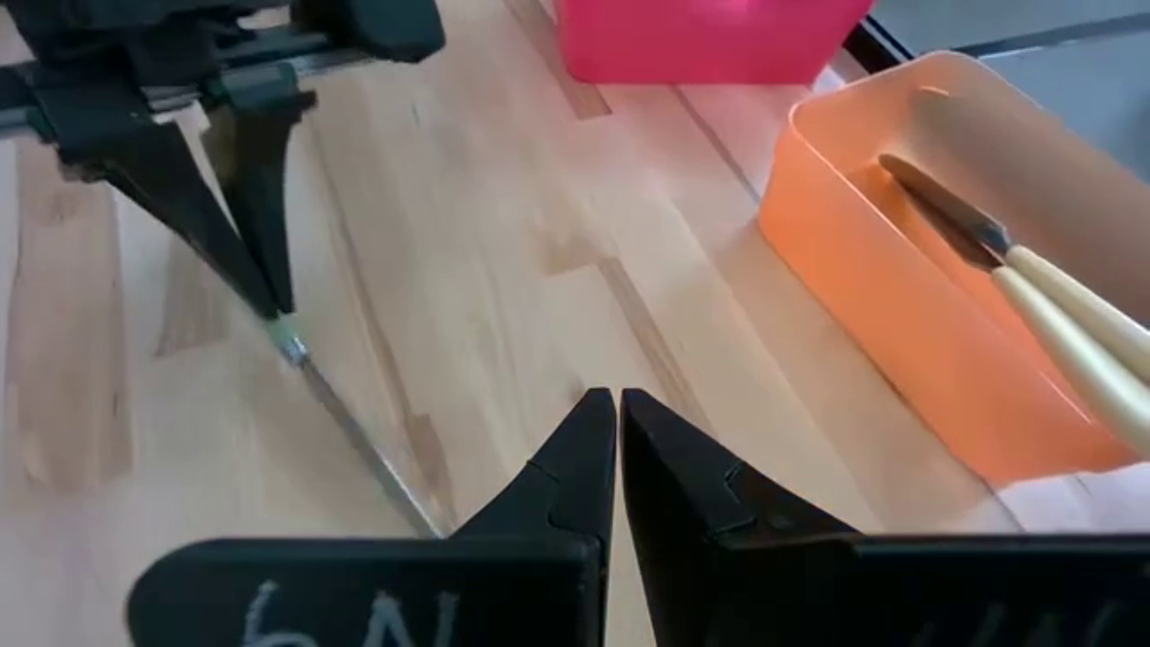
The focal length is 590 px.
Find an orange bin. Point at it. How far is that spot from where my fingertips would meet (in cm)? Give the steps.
Where the fingertips would meet: at (627, 421), depth ≈ 10.9 cm
Orange bin: at (928, 317), depth ≈ 23.2 cm
Ahead = object depth - fingertip depth = 23.2 - 10.9 = 12.3 cm
Right of the fingertips ≈ 13.1 cm
Down from the fingertips ≈ -2.0 cm
Straight-line distance = sqrt(ahead^2 + right^2 + down^2) = sqrt(12.3^2 + 13.1^2 + (-2.0)^2) = 18.1 cm
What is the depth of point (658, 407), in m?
0.10
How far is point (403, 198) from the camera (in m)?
0.30
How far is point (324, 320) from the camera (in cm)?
26.1
